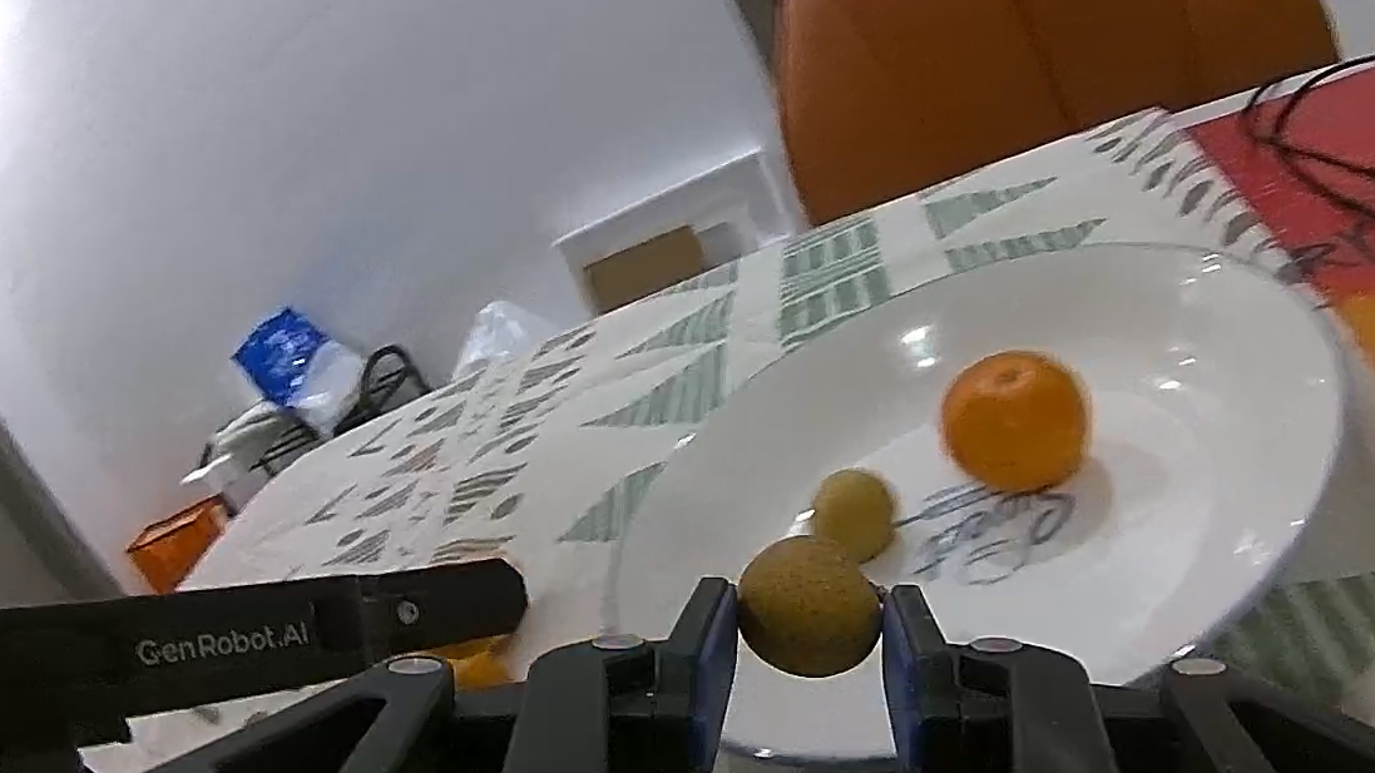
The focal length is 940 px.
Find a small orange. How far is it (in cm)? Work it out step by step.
Pixel: (1014, 414)
Edge pixels: (940, 421), (1089, 421)
Span in pixels = 1089 - 940 = 149 px
Real span ≈ 4.3 cm
Depth = focal length * real span / span in pixels = 940 * 4.3 / 149 = 27.1 cm
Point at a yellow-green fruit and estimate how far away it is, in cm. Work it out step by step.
Pixel: (854, 504)
Edge pixels: (820, 487), (892, 535)
Span in pixels = sqrt((892 - 820)^2 + (535 - 487)^2) = 87 px
Real span ≈ 2.5 cm
Depth = focal length * real span / span in pixels = 940 * 2.5 / 87 = 27.0 cm
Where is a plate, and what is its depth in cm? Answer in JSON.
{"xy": [1216, 385], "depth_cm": 24.8}
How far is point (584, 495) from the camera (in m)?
0.386
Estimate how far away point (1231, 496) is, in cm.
21.7
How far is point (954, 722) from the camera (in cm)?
9.2
